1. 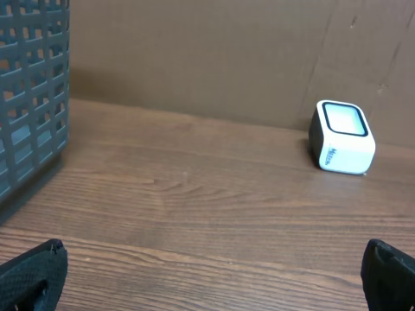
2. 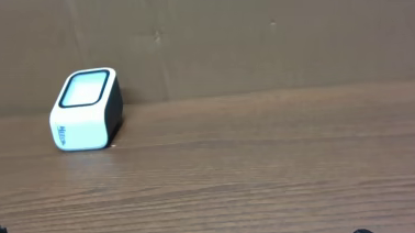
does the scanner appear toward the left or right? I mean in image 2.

left

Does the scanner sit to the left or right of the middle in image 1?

right

